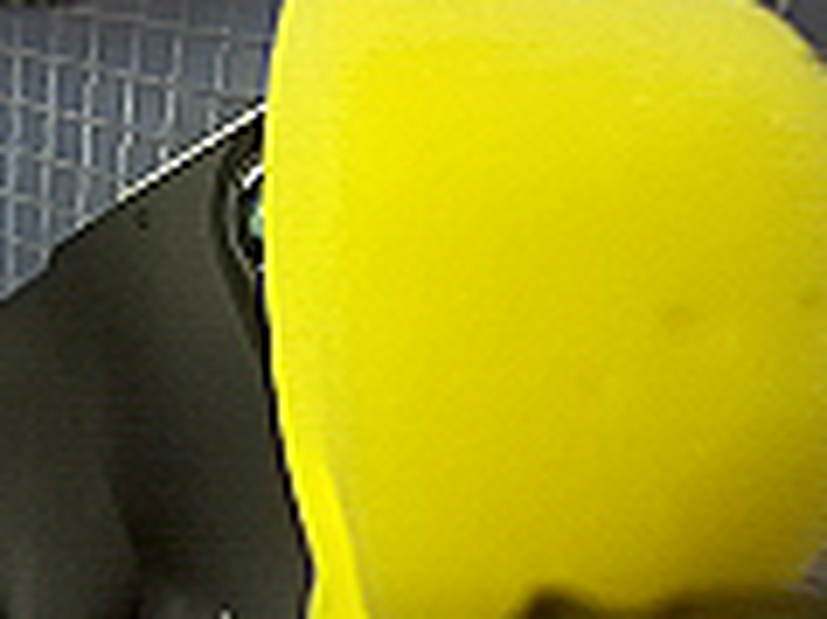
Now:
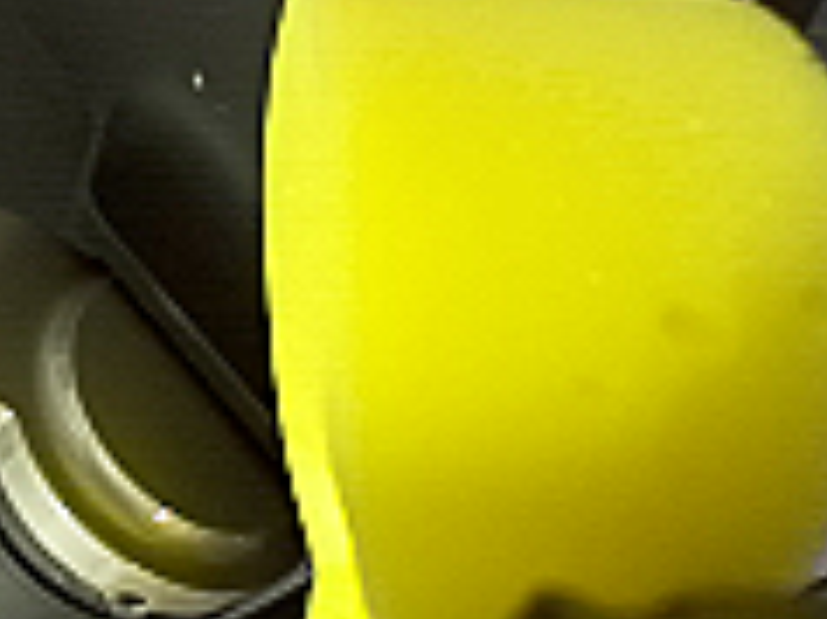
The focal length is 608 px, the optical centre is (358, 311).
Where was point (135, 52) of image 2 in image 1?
[184, 569]
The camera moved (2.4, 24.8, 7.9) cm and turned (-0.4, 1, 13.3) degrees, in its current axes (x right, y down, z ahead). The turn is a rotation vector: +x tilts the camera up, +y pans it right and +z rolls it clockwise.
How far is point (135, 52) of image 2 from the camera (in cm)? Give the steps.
Same point in image 1: (184, 569)
Lens distortion: small
With the camera's turn undone = (184, 569) rotated by (0.4, -1, -13.3) degrees = (237, 599)
Shift in y = 599 − 52 = 547 px
Pixels from centre = 599 − 311 = 288 px
Depth = (focal length × move down − pixels from centre × move ahead) ÷ shift = (608 × 24.8 − 288 × 7.9) ÷ 547 = (15078.4 − 2275.2) ÷ 547 = 12803.2 ÷ 547 = 23.4 cm
